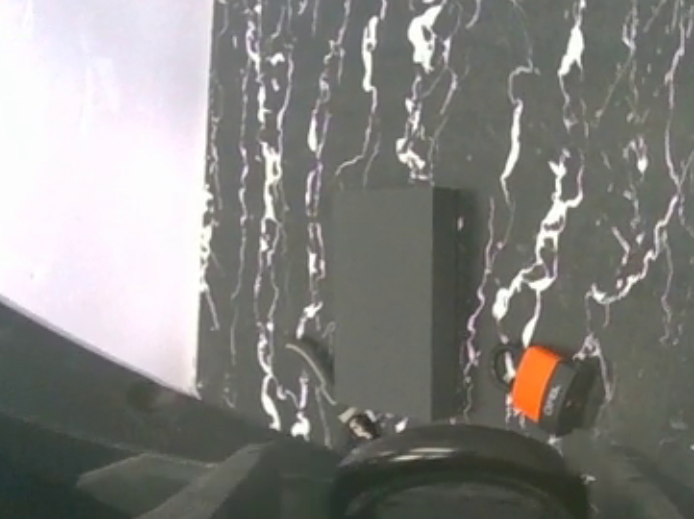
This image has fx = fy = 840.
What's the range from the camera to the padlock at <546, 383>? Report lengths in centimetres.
50.6 centimeters.

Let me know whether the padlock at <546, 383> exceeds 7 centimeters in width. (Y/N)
N.

